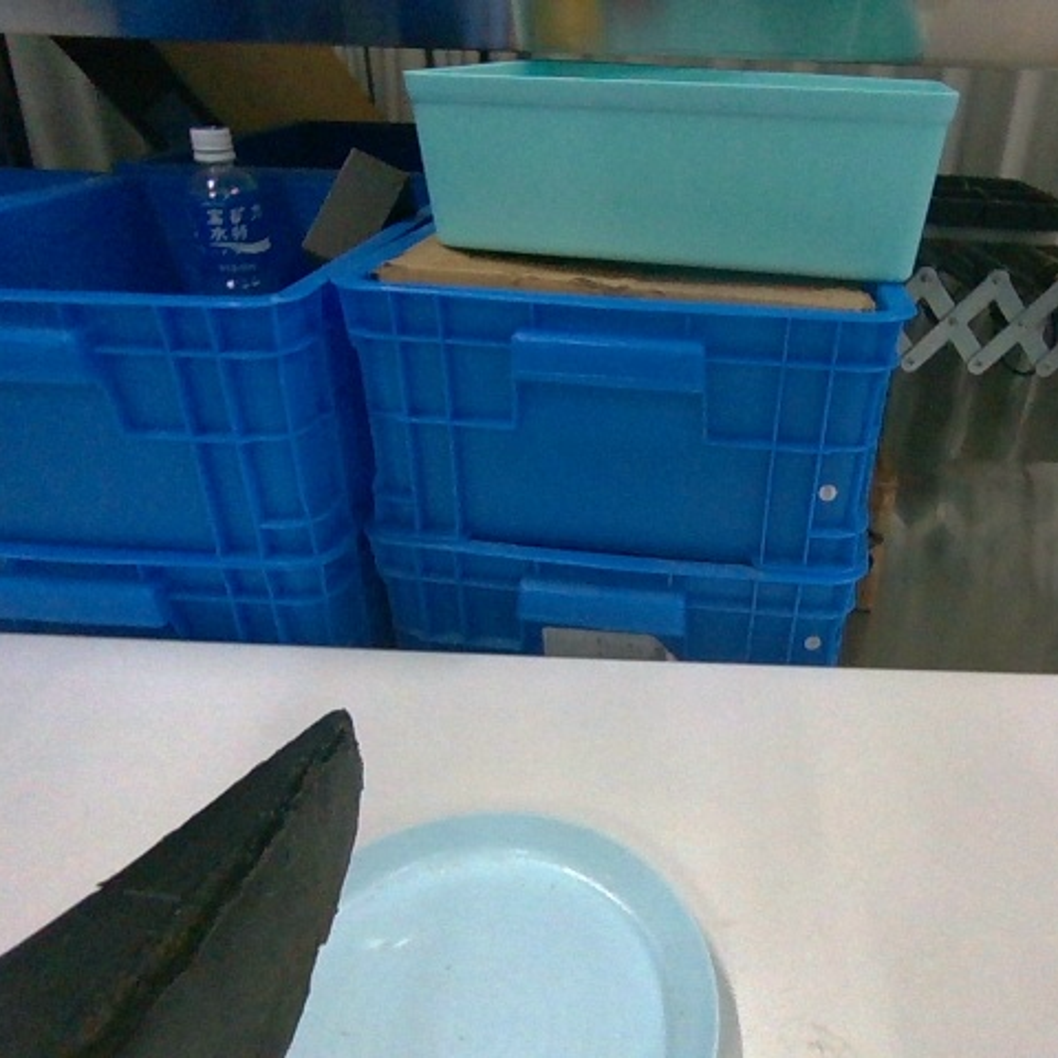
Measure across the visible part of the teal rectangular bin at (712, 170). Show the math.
Real size ~ 29.7 cm
Edges: (421, 153), (932, 183)
Size in pixels = sqrt((932 - 421)**2 + (183 - 153)**2) = 512 px
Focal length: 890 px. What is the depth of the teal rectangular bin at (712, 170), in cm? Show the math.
Distance = focal length * real size / size in pixels = 890 * 29.7 / 512 = 51.6 cm
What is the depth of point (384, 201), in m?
0.624
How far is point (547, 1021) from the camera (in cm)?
33.2
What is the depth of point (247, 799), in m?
0.082
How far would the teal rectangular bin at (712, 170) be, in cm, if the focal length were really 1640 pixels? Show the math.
Distance = focal length * real size / size in pixels = 1640 * 29.7 / 512 = 95.1 cm
